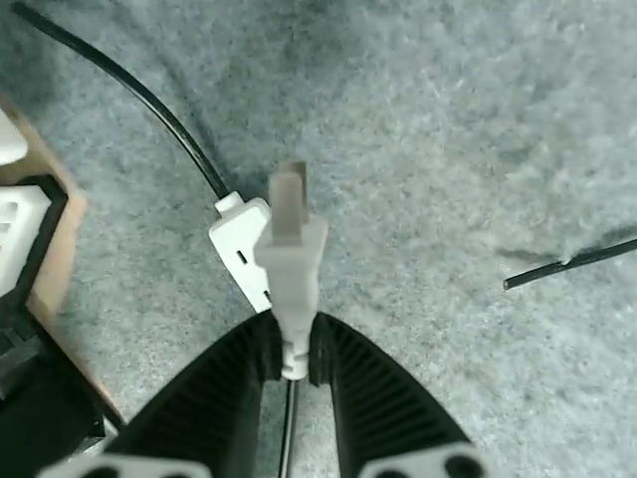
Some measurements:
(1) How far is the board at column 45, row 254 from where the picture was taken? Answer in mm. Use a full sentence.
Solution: Looking through the camera, the board at column 45, row 254 is about 210mm away.
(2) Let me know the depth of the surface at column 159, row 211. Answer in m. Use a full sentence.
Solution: The surface at column 159, row 211 is at a depth of 0.208m.
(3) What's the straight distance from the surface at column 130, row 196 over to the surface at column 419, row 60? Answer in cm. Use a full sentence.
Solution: The distance separating the surface at column 130, row 196 and the surface at column 419, row 60 is roughly 14.3cm.
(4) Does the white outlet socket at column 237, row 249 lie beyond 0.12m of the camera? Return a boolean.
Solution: true
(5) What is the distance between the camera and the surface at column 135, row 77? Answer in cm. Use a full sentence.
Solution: The surface at column 135, row 77 appears at a camera distance of 19.6cm.
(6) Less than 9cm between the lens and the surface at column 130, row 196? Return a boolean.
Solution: false
